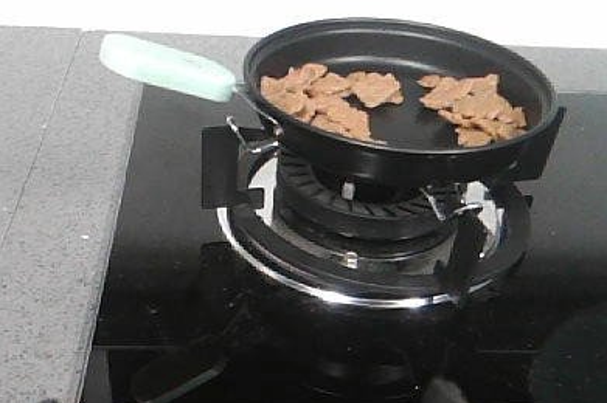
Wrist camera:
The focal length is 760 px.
<question>Suppose the picture is rotated 270 degrees clockwise. Is the pale green handle then in the top or bottom half?</question>
<answer>bottom</answer>
<question>Reading the photo right to left like a line of Arabic text, do you come to the pale green handle after or before the photo's centre?</question>
<answer>after</answer>
